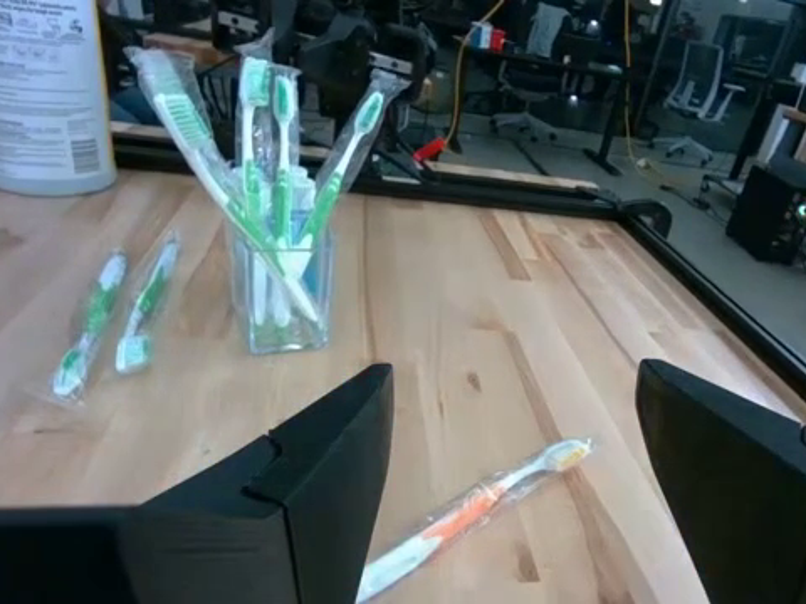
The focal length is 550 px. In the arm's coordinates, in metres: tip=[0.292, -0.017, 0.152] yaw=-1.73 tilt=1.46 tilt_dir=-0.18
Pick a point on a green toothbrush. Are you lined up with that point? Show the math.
Green toothbrush: pixel (71, 374)
Spot straight below the gripper: below the image
Offset right in the image: about -0.222 m
Offset up in the image: about 0.167 m
Image right, in the arm's axes = (cos(yaw), sin(yaw)) = (cos(-1.73), sin(-1.73)) = (-0.159, -0.987)
Image up, in the arm's axes = (-sin(yaw), cos(yaw)) = (0.987, -0.159)
Move = offset right * image right + offset up * image up = -0.222 * (-0.159, -0.987) + 0.167 * (0.987, -0.159) = (0.200, 0.193) m
Target = tip + move = (0.292, -0.017) + (0.200, 0.193) = (0.492, 0.176) m
Length of the move = sqrt(0.200^2 + 0.193^2) = 0.278 m
Lined up (within 0.02 m)? 0.278 >= 0.02, so no
